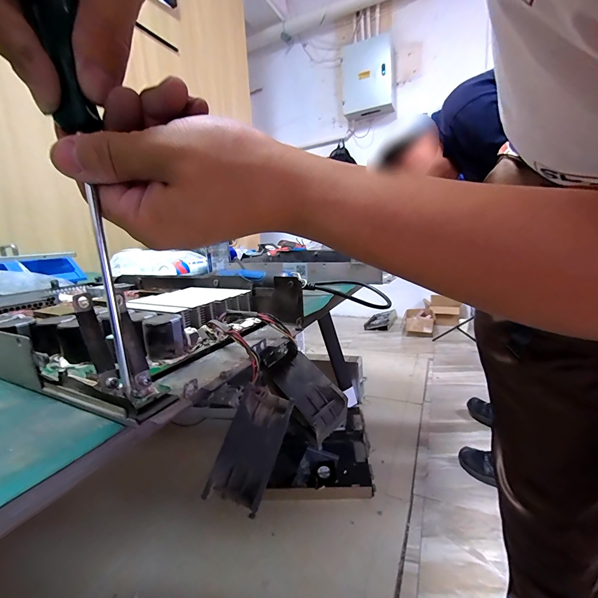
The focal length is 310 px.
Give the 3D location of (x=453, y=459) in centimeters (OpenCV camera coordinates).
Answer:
(55.9, 58.0, 111.3)

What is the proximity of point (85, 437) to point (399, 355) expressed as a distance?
213.5cm

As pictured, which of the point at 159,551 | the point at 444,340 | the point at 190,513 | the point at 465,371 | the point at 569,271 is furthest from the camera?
the point at 444,340

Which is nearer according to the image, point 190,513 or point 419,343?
point 190,513

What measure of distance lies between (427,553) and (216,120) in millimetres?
1061

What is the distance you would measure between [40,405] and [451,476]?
1.216 metres

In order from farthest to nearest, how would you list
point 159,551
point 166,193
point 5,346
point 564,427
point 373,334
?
point 373,334 > point 159,551 > point 564,427 > point 5,346 > point 166,193

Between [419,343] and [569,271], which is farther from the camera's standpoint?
[419,343]

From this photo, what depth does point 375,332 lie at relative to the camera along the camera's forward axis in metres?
2.613

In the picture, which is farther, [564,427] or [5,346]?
[564,427]

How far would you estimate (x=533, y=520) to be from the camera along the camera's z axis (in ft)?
1.501

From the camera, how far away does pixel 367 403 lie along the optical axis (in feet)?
4.994

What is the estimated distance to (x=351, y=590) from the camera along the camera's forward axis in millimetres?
727

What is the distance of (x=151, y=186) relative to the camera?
0.159 m

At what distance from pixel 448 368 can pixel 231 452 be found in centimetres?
192.8

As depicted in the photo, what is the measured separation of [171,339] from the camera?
238mm

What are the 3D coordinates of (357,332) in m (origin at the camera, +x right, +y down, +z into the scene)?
(0.503, 0.284, 2.642)

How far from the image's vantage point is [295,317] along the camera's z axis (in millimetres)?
334

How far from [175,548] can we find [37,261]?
0.818 meters

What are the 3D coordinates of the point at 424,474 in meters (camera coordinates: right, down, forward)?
(0.438, 0.612, 1.070)

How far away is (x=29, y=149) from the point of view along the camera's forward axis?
1124 mm

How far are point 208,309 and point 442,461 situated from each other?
1.168m

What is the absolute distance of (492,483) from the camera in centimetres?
100.2
